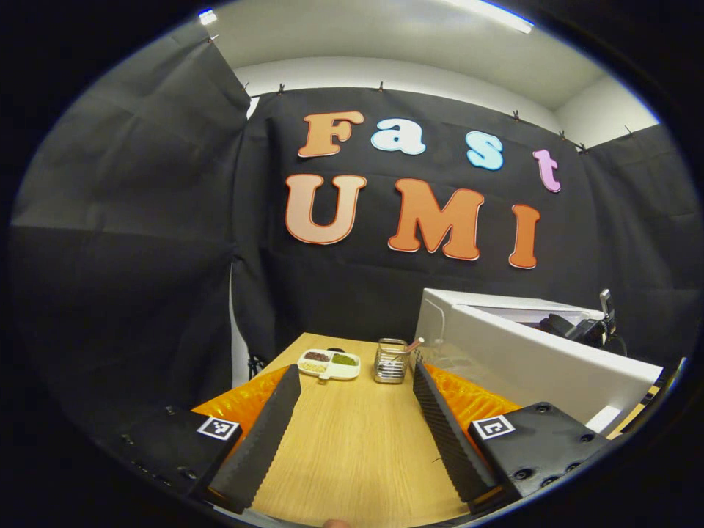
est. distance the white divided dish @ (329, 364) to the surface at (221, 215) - 30.7 inches
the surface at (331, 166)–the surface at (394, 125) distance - 15.1 inches
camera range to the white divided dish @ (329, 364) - 21.6 inches
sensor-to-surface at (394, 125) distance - 35.1 inches
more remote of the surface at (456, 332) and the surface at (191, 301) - The surface at (191, 301)
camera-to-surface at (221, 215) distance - 33.9 inches
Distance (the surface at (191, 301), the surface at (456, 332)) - 32.1 inches
